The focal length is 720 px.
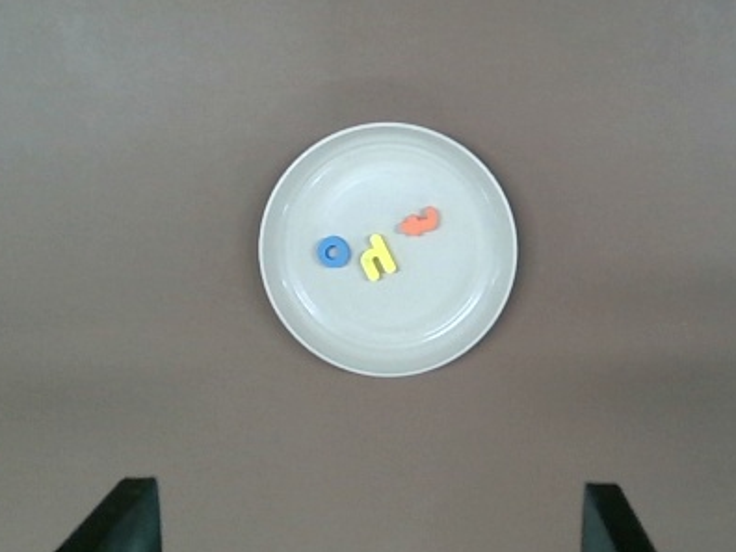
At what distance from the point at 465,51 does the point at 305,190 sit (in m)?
0.165

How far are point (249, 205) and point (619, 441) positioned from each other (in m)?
0.362

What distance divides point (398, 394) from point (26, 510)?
33.9 cm

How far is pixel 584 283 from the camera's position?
0.571 m

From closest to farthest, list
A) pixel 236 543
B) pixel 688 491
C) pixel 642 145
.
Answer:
pixel 642 145 < pixel 688 491 < pixel 236 543

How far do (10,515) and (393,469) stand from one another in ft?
1.098

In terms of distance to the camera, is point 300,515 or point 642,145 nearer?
point 642,145

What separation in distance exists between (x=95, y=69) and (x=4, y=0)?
86 millimetres

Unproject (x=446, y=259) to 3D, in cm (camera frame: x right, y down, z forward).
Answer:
(6.4, -1.4, 57.4)

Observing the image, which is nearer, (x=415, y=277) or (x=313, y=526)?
(x=415, y=277)

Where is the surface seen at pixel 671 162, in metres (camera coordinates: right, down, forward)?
(0.240, -0.089, 0.546)

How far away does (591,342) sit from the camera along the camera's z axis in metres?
0.580

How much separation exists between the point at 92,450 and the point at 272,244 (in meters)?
0.244

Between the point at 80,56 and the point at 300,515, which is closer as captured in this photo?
the point at 80,56

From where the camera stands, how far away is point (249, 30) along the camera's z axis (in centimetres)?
55.5

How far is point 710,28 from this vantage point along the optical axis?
524 mm

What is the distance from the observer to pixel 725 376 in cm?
57.5

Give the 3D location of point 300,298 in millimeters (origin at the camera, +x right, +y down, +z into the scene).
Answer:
(-53, 17, 585)

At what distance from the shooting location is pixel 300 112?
1.853ft

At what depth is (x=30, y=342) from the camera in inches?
24.47

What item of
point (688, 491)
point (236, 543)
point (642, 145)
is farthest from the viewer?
point (236, 543)

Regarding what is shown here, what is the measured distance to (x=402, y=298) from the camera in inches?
22.99

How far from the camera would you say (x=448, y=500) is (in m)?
0.617
